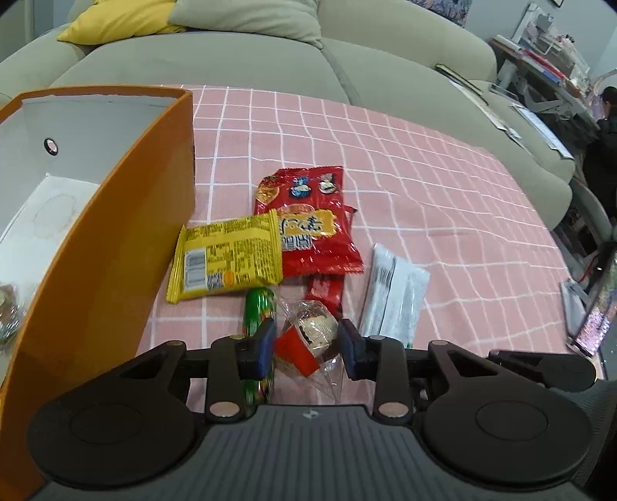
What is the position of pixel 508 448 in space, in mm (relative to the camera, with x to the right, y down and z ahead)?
(39, 38, 37)

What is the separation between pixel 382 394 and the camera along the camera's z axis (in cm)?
6.7

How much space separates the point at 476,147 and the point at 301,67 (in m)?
0.426

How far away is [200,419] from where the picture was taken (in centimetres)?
5.7

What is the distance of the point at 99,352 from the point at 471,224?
39.7 cm

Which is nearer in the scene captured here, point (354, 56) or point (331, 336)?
point (331, 336)

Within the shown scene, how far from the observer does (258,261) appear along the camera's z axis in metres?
0.199

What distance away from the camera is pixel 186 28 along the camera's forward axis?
54.6 cm

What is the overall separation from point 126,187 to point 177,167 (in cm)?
6.6

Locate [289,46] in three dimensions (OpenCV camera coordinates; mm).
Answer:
(-52, -550, 597)

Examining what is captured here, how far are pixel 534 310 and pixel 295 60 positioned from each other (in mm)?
661

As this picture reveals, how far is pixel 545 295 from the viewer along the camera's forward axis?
0.311m

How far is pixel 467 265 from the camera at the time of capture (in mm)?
294

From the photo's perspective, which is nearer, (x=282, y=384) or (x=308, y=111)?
(x=282, y=384)

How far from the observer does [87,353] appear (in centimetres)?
10.1

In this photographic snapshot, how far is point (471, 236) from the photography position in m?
0.314

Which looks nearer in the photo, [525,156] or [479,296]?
[479,296]

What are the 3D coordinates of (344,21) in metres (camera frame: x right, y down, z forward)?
(0.129, -0.874, 0.791)

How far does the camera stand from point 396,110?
50.4 cm

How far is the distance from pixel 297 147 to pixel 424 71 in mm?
831

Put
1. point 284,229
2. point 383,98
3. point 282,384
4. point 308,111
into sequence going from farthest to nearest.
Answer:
point 383,98, point 308,111, point 284,229, point 282,384

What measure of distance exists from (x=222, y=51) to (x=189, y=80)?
17.6 cm

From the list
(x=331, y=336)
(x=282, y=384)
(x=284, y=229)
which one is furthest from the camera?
(x=284, y=229)
